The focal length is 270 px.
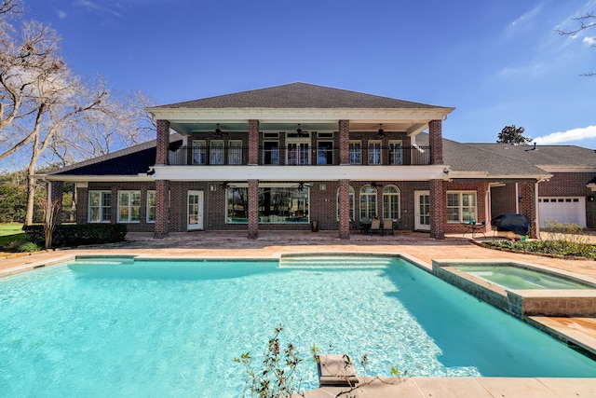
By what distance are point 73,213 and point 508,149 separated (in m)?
39.2

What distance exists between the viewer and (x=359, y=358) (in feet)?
13.8

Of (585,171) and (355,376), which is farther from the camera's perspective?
(585,171)

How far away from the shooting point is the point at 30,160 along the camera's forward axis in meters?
24.3

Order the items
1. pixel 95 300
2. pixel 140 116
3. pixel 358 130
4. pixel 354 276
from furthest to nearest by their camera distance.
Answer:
pixel 140 116 → pixel 358 130 → pixel 354 276 → pixel 95 300

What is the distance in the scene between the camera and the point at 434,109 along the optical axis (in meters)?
13.8

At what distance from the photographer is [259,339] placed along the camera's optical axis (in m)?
4.83

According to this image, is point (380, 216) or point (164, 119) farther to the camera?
point (380, 216)

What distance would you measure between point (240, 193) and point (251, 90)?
21.5ft

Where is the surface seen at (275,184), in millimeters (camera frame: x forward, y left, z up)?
(17359, 1459, 953)

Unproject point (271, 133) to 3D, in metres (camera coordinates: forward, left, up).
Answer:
(17.50, 1.71, 4.20)

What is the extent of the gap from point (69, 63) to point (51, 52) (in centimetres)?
153

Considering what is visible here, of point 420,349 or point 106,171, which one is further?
point 106,171

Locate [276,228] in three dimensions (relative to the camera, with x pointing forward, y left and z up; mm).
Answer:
(17469, 1408, -1918)

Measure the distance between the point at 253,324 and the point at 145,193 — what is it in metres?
14.7

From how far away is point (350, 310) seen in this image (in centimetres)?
594

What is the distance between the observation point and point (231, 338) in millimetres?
4867

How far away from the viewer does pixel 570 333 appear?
4.08 metres

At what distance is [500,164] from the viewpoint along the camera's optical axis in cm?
1600

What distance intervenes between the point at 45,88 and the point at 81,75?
2669 millimetres

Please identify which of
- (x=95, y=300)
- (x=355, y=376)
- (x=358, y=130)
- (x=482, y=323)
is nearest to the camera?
(x=355, y=376)

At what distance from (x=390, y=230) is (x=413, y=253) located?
17.4 feet

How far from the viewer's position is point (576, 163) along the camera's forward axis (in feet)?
66.5
